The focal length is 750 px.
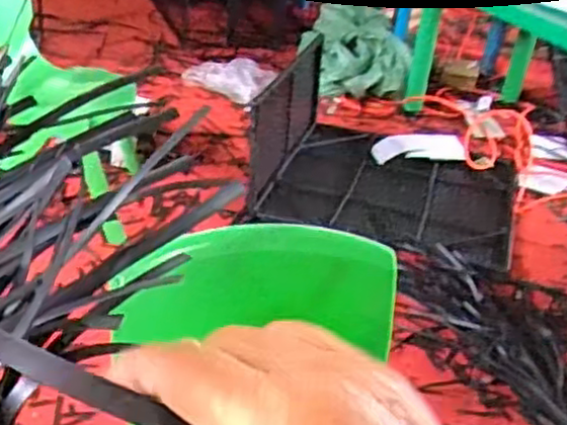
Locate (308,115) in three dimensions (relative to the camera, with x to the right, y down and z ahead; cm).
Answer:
(7.2, -28.2, 217.9)

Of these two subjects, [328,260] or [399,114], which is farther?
[399,114]

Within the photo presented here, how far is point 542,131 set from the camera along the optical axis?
2.288 m

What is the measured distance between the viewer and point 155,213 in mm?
1681

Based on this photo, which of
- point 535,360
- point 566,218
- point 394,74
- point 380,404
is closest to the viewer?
point 380,404

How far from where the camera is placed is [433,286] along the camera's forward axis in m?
1.517

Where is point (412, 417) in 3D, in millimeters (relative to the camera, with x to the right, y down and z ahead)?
(39, 61, 224)

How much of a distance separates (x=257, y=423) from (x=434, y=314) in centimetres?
127.4

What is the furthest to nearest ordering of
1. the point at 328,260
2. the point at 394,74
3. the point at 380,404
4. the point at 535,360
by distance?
1. the point at 394,74
2. the point at 535,360
3. the point at 328,260
4. the point at 380,404

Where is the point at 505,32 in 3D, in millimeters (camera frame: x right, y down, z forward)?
(782, -633, 2631)

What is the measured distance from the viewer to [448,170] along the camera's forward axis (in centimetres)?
201.2

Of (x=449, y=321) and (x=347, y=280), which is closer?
(x=347, y=280)

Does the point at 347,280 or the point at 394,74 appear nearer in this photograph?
the point at 347,280

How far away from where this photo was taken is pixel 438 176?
77.88 inches

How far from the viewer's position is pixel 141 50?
2.575 metres

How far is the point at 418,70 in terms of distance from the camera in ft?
7.569

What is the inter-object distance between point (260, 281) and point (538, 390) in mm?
700

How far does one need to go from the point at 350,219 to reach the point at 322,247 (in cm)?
104.1

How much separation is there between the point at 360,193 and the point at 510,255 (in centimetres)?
42.3

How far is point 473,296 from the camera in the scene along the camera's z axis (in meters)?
1.466

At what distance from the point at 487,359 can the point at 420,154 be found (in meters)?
0.778

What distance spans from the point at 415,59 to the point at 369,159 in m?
0.477

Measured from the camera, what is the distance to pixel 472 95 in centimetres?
249.6
